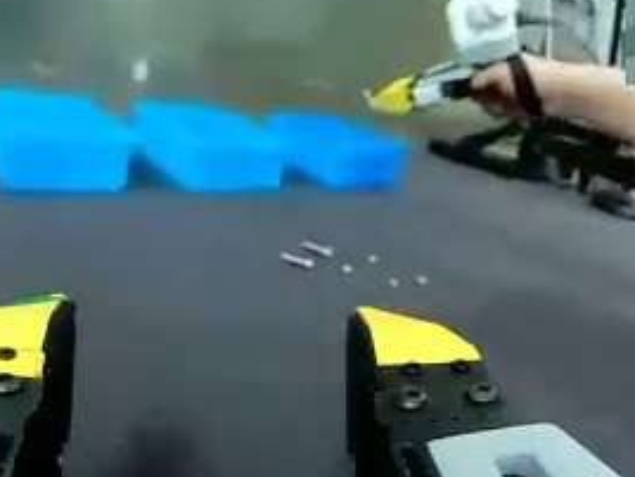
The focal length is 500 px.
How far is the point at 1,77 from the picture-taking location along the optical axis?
527 millimetres

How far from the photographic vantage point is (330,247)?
0.42 metres

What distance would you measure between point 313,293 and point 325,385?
10.2cm

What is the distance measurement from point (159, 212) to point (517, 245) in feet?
1.17

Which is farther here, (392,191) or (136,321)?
(392,191)

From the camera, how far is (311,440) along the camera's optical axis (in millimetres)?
204

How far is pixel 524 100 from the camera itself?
479mm

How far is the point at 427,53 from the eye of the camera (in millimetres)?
1005

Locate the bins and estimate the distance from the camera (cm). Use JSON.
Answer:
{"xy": [185, 143], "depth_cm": 44.8}

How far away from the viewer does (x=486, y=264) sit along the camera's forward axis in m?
0.44

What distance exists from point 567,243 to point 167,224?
42.7cm

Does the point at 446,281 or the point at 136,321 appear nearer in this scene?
the point at 136,321

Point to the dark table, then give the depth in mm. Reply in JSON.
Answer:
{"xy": [157, 283], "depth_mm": 304}

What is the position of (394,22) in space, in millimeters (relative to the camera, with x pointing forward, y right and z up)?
(918, 163, 411)

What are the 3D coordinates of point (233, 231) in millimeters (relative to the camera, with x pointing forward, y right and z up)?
(413, -69, 6)

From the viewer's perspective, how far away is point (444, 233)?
50.4 cm

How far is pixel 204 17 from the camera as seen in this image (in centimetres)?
67.8

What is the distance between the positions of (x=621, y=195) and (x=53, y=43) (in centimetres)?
92.9

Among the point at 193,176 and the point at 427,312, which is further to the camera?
the point at 193,176
